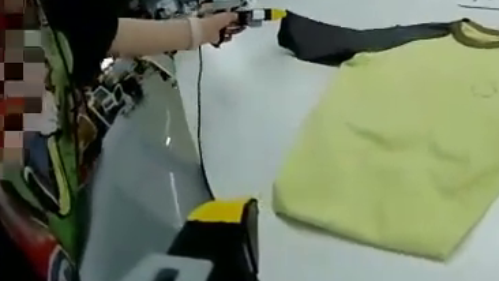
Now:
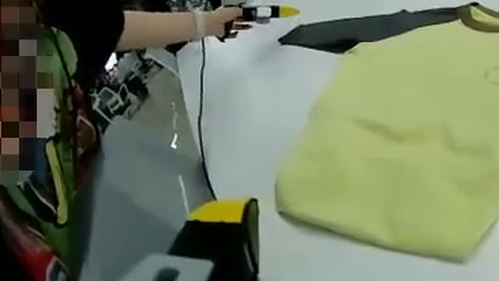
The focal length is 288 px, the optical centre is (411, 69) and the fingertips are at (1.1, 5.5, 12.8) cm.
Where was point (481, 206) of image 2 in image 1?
[463, 210]
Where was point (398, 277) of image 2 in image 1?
[385, 274]
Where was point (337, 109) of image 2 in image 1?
[332, 117]
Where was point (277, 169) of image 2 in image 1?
[275, 172]
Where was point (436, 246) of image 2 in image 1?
[421, 246]
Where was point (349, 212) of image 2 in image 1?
[341, 213]
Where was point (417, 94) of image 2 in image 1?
[408, 105]
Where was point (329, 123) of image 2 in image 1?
[324, 129]
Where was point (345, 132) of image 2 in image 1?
[339, 139]
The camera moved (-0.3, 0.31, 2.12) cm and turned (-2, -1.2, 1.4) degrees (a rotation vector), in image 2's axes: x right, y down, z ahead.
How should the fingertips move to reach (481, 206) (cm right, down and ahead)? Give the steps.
Match in image 1: (463, 210)
Lens distortion: too large to triangulate
Depth ≈ 19.8 cm
Right of the camera ≈ 5.4 cm
Down from the camera ≈ 10.5 cm
From the fingertips = (right, down, depth) − fingertips = (5.4, 10.5, 19.8) − (1.1, 5.5, 12.8) = (4.3, 5.0, 7.0) cm
Is that point where the fingertips would close? no
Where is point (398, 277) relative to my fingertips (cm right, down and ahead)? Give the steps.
Match in image 1: (385, 274)
Lens distortion: noticeable, but triangulation still works here
Corrected for the turn = (385, 274) rotated by (2, 1.2, -1.4) degrees = (396, 259)
Disparity in y = 259 − 277 = -18 px
Pixels from centre = 259 − 69 = 190 px
Depth = (focal length × move down − pixels from centre × move ahead) / disparity = (288 × 0.31 − 190 × 2.12) / (-18) = (89.28 − 402.8) / (-18) = -313.52 / (-18) = 17.4 cm
Right of the camera ≈ -0.9 cm
Down from the camera ≈ 15.6 cm
From the fingertips = (right, down, depth) − fingertips = (-0.9, 15.6, 17.4) − (1.1, 5.5, 12.8) = (-2.0, 10.1, 4.6) cm
Is that point where the fingertips would close? no
